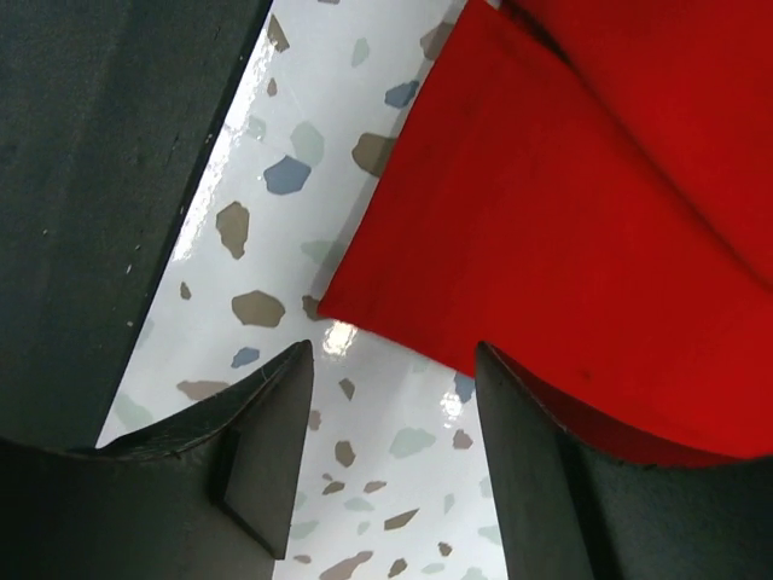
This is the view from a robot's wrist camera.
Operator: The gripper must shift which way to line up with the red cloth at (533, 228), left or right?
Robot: right
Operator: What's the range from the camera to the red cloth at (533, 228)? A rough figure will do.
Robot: 177 millimeters
